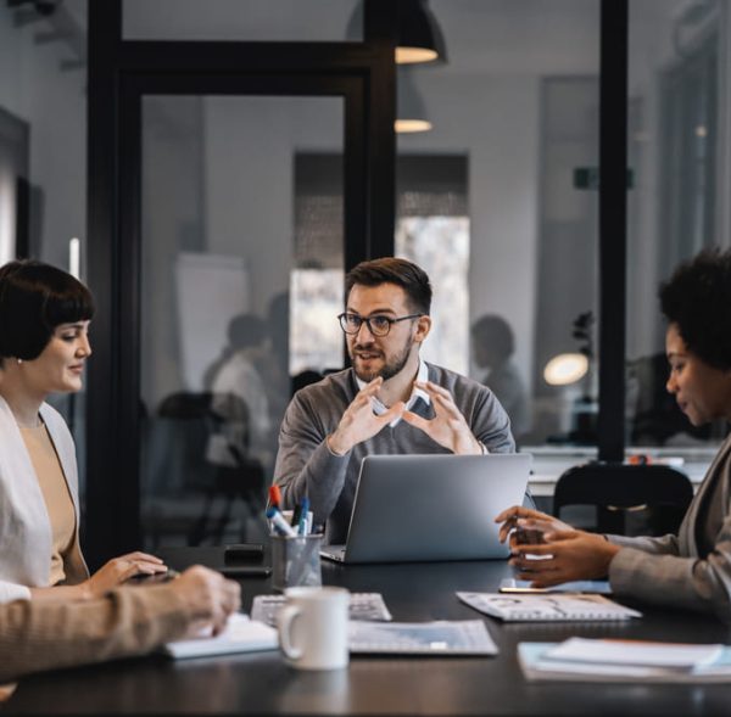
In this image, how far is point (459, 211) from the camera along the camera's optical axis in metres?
5.01

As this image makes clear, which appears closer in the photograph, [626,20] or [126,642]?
[126,642]

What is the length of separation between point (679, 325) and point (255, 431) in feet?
9.62

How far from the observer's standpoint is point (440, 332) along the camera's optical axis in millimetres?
5012

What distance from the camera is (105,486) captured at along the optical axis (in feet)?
16.2

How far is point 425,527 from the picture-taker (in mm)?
2717

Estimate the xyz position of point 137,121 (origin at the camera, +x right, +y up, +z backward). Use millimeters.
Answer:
(-890, 926, -4945)

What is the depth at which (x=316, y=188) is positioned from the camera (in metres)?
4.99

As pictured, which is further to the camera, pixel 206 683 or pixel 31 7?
pixel 31 7

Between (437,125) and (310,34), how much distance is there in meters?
0.61

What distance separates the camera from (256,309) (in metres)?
5.04

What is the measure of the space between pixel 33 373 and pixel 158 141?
7.60ft

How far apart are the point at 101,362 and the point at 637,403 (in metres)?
2.10

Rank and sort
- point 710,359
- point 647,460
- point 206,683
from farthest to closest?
point 647,460 > point 710,359 > point 206,683

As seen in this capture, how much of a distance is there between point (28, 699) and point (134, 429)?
11.2ft

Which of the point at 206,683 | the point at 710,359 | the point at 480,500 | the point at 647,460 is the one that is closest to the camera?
the point at 206,683

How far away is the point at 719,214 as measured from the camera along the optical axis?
16.4 ft

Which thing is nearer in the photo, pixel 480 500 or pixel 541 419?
pixel 480 500

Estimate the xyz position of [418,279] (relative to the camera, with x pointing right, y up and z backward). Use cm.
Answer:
(15, 23, -361)

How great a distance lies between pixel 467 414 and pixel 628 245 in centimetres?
185

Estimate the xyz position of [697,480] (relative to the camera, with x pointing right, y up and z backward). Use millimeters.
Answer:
(1278, -469, -4887)

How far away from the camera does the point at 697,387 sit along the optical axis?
91.1 inches

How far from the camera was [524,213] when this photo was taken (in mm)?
4992
